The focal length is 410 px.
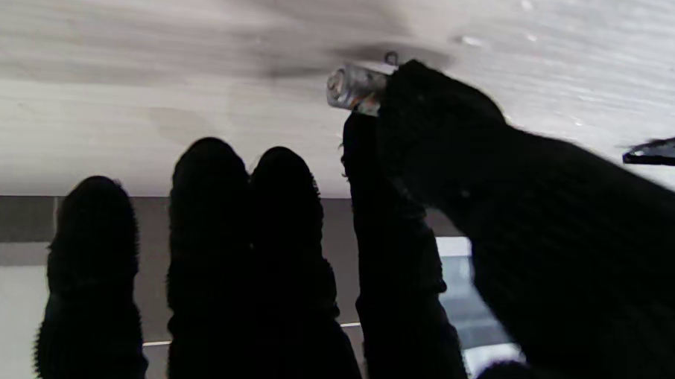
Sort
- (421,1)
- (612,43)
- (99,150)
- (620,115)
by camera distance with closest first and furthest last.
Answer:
1. (421,1)
2. (612,43)
3. (620,115)
4. (99,150)

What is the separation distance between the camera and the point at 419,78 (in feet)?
0.23

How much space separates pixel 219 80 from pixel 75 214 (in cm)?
4.7

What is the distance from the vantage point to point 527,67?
104 mm

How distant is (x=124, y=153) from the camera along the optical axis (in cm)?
18.2

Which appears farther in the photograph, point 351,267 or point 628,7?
point 351,267

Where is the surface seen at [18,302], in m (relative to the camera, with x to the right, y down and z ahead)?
(-0.307, 0.109, 0.383)

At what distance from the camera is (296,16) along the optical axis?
7.5 cm

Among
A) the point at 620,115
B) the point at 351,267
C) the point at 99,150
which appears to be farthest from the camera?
the point at 351,267

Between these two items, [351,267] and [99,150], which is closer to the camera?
[99,150]

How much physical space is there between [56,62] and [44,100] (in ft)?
0.10

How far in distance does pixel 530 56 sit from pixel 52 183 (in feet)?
0.95

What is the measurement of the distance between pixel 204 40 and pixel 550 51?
0.259 ft

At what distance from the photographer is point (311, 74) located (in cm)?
10.2

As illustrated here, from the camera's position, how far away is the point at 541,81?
4.50 inches

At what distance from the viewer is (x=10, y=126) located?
13.6 cm

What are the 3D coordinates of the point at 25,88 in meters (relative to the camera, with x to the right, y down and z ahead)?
(-0.083, -0.027, 0.103)

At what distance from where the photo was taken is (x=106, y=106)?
121mm

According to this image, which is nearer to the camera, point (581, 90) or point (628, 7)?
point (628, 7)

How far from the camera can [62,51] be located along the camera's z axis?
8.3 centimetres

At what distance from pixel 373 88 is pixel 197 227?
50mm

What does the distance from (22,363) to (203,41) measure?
1.466ft

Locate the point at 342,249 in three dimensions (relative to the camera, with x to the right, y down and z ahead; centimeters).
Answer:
(0.5, 7.2, 50.9)
